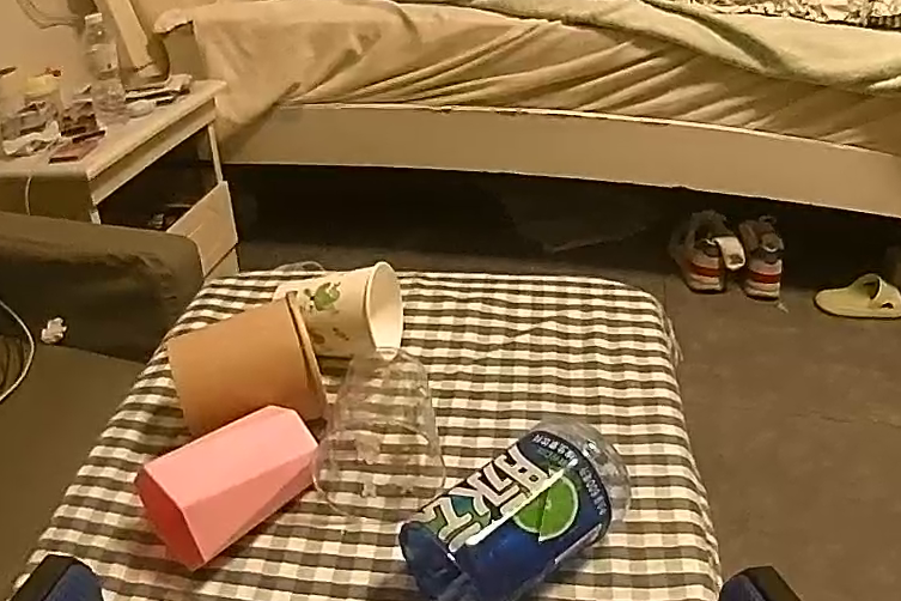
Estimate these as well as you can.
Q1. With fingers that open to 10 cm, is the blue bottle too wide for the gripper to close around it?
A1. No.

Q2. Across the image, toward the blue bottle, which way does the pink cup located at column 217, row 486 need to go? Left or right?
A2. Right.

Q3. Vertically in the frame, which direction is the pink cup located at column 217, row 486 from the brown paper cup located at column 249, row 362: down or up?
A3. Down.

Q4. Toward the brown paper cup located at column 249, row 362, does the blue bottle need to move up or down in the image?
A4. Up.

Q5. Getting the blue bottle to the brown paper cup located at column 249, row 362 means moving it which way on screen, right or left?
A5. Left.

